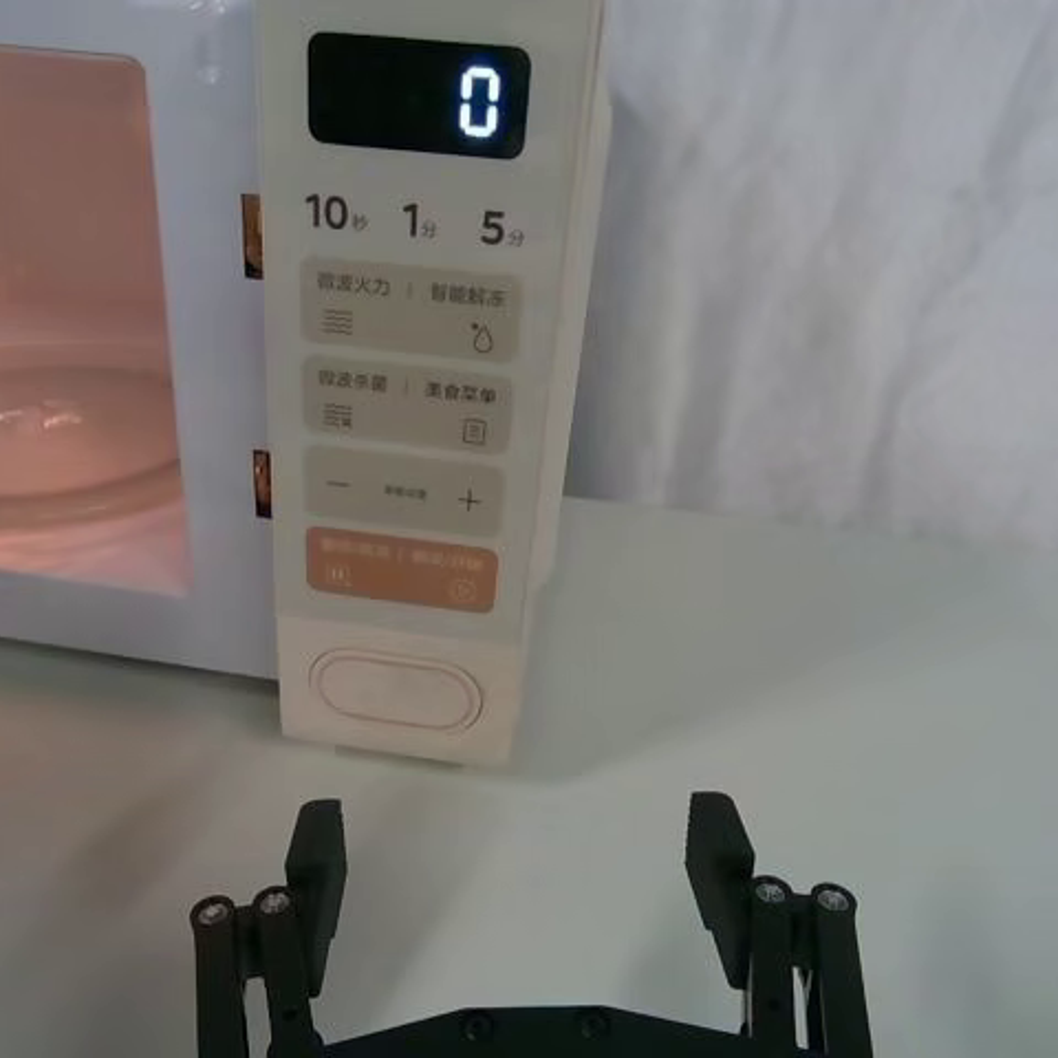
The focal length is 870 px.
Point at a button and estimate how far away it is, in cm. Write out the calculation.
Location: (380, 688)
Endpoints: (312, 678), (482, 704)
Size in the image = sqrt((482 - 312)^2 + (704 - 678)^2) = 172 px
Real size: about 5.6 cm
Distance from the camera = focal length * real size / size in the image = 870 * 5.6 / 172 = 28.3 cm
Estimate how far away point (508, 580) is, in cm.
25.9
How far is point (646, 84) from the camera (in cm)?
48.2
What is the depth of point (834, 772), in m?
0.326
